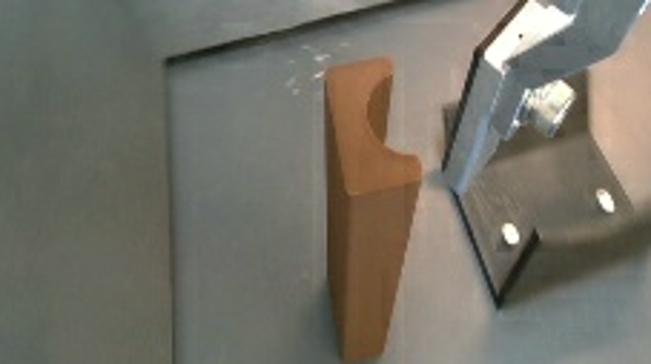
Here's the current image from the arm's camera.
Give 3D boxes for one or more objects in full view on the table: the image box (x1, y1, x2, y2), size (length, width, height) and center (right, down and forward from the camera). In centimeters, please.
orange wooden block: [324, 57, 422, 361], [4.8, 3.1, 15.0], [1.7, 2.0, 23.5] cm

